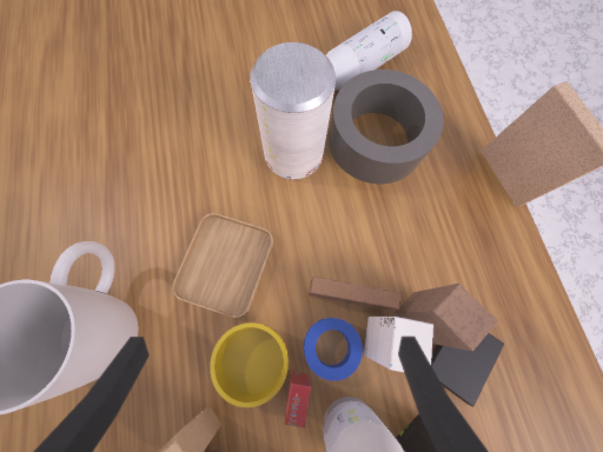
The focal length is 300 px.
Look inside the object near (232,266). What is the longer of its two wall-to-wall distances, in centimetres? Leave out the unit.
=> 8.8
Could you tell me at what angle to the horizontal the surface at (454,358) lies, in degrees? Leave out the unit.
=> 0
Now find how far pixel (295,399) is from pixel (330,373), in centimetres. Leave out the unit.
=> 4.8
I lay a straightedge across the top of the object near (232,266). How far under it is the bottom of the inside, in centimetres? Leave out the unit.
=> 0.9
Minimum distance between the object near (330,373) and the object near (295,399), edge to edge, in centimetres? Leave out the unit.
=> 0.6
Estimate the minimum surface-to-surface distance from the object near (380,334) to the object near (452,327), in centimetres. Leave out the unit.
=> 0.5
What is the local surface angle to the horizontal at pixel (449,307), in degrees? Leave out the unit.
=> 1
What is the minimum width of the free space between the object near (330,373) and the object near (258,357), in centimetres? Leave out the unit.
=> 1.5
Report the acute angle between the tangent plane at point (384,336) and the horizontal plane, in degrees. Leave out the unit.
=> 90
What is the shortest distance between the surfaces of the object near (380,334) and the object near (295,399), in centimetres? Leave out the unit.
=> 5.5
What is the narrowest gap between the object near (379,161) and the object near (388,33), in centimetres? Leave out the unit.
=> 1.2
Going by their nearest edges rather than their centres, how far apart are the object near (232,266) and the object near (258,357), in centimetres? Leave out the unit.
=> 0.7
